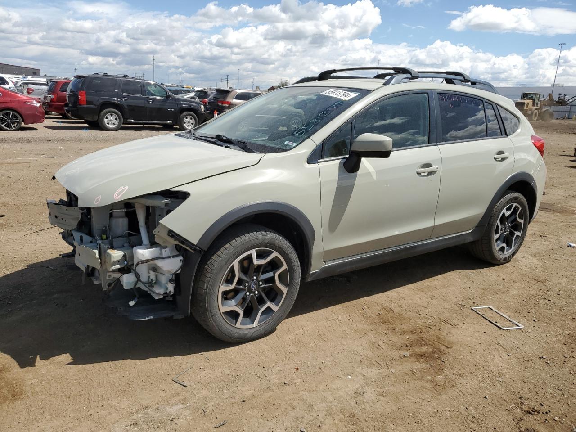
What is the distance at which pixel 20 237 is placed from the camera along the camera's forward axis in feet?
18.0

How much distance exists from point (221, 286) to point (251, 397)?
0.73 meters

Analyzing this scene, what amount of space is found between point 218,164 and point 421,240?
208 cm

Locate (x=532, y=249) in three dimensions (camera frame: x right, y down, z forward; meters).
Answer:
(2.93, 0.40, 5.94)

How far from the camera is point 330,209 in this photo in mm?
3701

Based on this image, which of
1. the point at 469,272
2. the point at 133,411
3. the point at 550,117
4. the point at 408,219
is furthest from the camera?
the point at 550,117

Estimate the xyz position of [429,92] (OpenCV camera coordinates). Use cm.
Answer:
(127, -110, 442)

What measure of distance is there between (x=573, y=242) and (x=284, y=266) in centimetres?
448

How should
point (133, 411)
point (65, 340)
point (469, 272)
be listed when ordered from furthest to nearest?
point (469, 272), point (65, 340), point (133, 411)

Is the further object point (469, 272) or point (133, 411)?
point (469, 272)

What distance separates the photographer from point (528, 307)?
4.39m

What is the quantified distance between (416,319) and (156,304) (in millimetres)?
2095

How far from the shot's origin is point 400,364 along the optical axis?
3.40 metres

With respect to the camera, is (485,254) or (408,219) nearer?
(408,219)

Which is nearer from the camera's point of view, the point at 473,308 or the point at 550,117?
the point at 473,308

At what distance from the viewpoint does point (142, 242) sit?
324cm

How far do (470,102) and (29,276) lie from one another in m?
4.43

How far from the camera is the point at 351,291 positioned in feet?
15.0

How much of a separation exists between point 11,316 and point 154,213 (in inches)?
61.8

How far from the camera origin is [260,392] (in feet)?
9.89

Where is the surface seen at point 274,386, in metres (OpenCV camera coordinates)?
(-0.09, 1.06, 3.08)

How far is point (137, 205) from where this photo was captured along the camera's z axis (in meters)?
3.25

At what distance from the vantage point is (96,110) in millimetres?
16969
